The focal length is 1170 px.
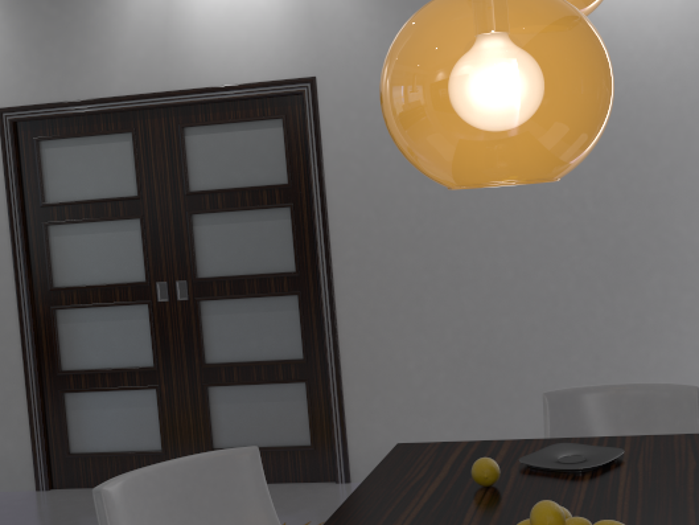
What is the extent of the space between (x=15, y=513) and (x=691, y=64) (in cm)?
400

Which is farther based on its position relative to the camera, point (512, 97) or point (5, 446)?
point (5, 446)

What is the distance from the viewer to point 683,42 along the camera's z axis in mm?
5364

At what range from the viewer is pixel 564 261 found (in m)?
5.61

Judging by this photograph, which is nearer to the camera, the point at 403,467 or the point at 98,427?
the point at 403,467

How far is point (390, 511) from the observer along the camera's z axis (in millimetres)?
2716

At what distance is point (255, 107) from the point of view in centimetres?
597

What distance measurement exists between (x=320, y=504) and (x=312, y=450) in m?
0.45

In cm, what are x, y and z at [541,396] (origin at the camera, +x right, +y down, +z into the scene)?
(94, 65, 570)

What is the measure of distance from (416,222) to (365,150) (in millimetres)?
444

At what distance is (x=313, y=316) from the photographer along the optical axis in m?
6.00

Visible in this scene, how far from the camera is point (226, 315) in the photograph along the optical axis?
6.14m

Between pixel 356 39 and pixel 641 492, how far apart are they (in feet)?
11.7

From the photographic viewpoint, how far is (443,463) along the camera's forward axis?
3097 mm

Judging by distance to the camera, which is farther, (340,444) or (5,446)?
(5,446)

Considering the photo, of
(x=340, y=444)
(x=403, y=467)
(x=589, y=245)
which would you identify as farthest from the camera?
(x=340, y=444)

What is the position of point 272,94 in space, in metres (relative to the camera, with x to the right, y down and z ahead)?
(-0.38, -0.84, 5.91)

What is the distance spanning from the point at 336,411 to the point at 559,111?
4.47 m

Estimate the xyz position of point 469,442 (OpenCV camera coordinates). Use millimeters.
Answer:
(340, 506, 3303)

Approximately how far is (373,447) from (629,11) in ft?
8.17

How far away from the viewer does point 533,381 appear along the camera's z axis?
225 inches

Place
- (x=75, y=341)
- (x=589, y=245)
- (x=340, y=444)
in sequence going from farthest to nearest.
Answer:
1. (x=75, y=341)
2. (x=340, y=444)
3. (x=589, y=245)

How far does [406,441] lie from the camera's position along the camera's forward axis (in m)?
5.91
